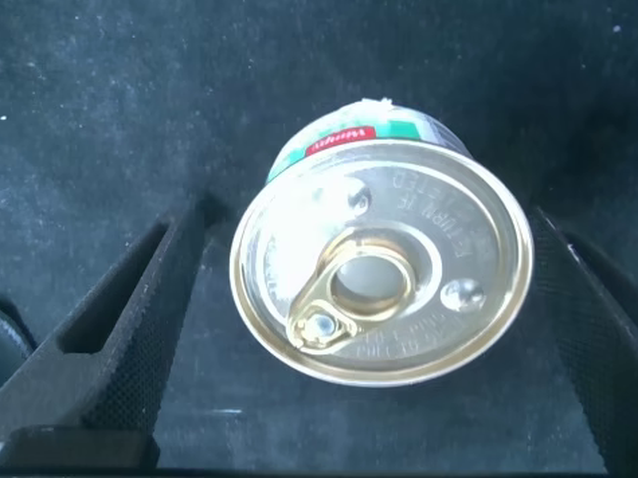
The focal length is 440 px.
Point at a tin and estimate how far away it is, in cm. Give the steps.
Position in the image: (382, 262)
Endpoints: (276, 356), (473, 160)
Size in pixels = sqrt((473 - 276)^2 + (356 - 160)^2) = 278 px
Physical size: about 6.1 cm
Distance = focal length * physical size / size in pixels = 440 * 6.1 / 278 = 9.7 cm
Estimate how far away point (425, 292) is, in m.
0.095
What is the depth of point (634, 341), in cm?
7.9
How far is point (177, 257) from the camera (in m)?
0.105
